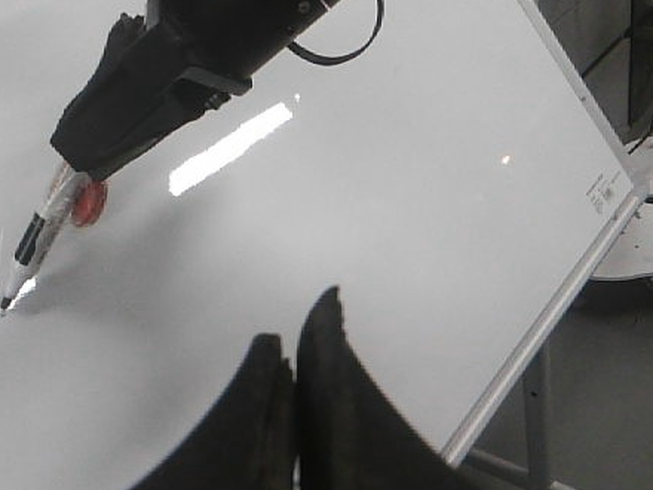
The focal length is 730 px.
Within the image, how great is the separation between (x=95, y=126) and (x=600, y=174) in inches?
22.38

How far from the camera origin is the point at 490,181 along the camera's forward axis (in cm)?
62.4

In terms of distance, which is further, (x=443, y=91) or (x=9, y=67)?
(x=443, y=91)

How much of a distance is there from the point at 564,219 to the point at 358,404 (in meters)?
0.640

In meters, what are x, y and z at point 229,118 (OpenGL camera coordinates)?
(-0.064, 0.083, -0.474)

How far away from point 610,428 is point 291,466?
1.452 metres

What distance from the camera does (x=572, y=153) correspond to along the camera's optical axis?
0.721 meters

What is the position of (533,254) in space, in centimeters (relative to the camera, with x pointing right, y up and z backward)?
(18.0, -0.8, -64.6)

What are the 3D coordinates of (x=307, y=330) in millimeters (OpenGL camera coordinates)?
(-3, -14, -119)

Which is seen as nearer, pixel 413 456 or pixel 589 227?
pixel 413 456

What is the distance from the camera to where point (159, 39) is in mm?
297

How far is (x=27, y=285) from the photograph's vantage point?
0.382 m

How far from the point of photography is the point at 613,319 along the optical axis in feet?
5.435

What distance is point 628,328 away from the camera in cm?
162.7

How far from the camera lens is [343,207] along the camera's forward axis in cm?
51.4

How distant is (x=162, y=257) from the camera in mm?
421

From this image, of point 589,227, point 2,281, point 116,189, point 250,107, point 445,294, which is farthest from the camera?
point 589,227

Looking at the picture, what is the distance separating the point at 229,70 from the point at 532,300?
0.401 m

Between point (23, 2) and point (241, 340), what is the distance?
0.773 ft

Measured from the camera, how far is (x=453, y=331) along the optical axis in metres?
0.563

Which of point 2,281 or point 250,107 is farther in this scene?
point 250,107

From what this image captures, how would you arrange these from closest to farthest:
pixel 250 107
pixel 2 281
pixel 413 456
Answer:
pixel 413 456
pixel 2 281
pixel 250 107

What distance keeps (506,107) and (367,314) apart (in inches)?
10.46
